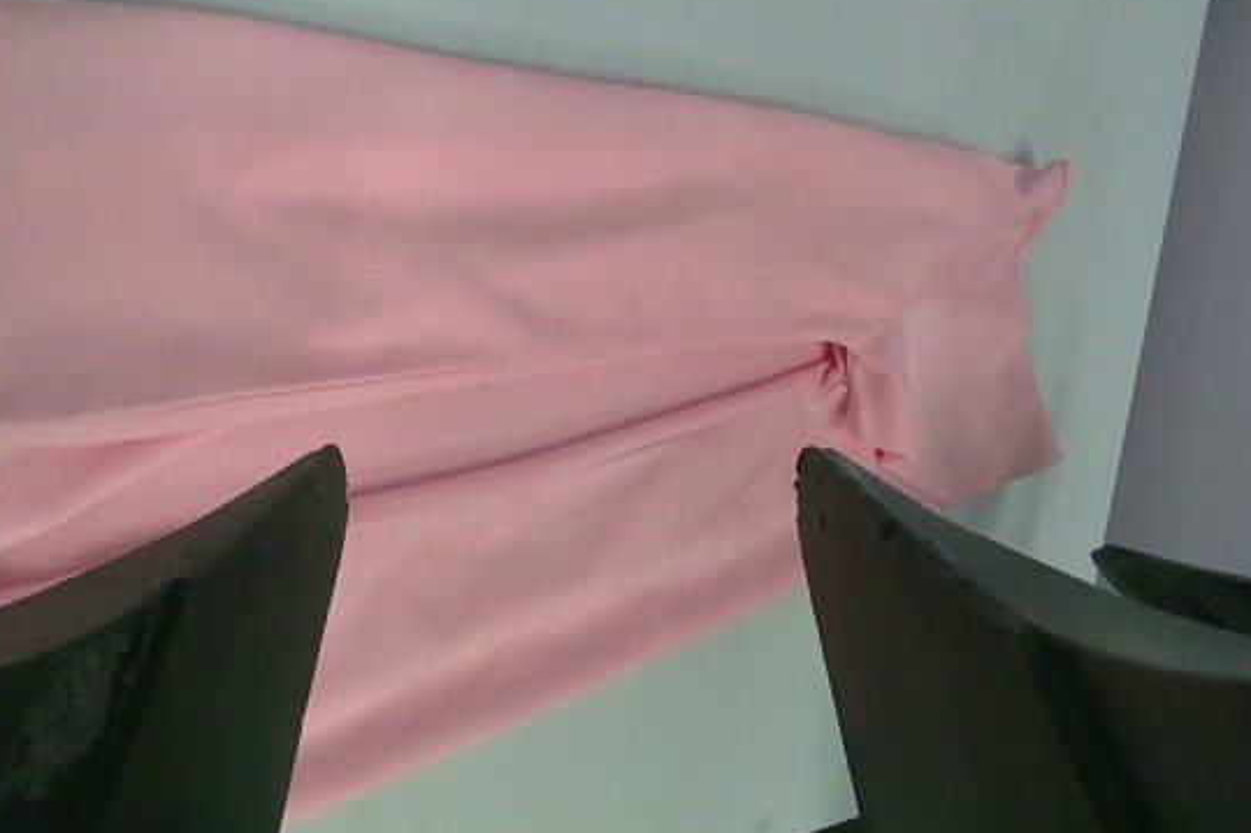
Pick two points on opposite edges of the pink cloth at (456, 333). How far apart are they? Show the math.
Real span ~ 24.3 cm
Opposite edges: (416, 766), (482, 64)
Apparent span = sqrt((482 - 416)**2 + (766 - 64)**2) = 705 px
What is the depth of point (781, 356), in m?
0.415
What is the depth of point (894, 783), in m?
0.105
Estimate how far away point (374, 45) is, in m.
0.271
